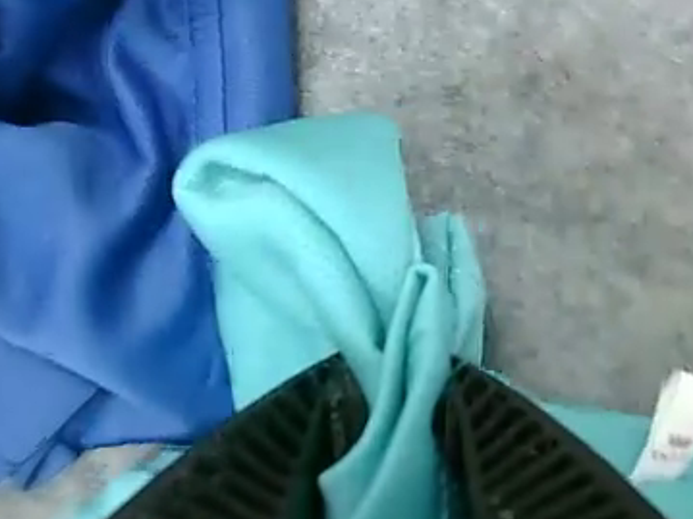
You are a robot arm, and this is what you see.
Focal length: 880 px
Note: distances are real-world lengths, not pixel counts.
**Question:** Straight-line distance, the spot at column 290, row 423 to the spot at column 313, row 76? Reply in plain English.
**Answer:** About 99mm, straight-line.

**Question:** Straight-line distance, the spot at column 574, row 236 to the spot at column 124, row 292? Reply in plain English.
**Answer:** About 100mm, straight-line.

**Question:** Straight-line distance, the spot at column 682, row 267 to the spot at column 95, row 137? Reply in plain English.
**Answer:** About 134mm, straight-line.

**Question:** Is the spot at column 290, row 423 further away from the camera than the spot at column 682, row 267? (Y/N)
**Answer:** N

**Question:** Depth to the spot at column 485, row 394, please. Reply in plain English.
**Answer:** Roughly 115mm.

**Question:** What distance is the spot at column 313, row 76 from the camera at? Reply in plain English.
**Answer:** Maybe 190mm.

**Question:** Does the spot at column 124, row 292 fall at a range of less than 290mm from the camera? (Y/N)
**Answer:** Y

**Question:** Does the spot at column 95, row 137 fall at a range of less than 300mm from the camera? (Y/N)
**Answer:** Y

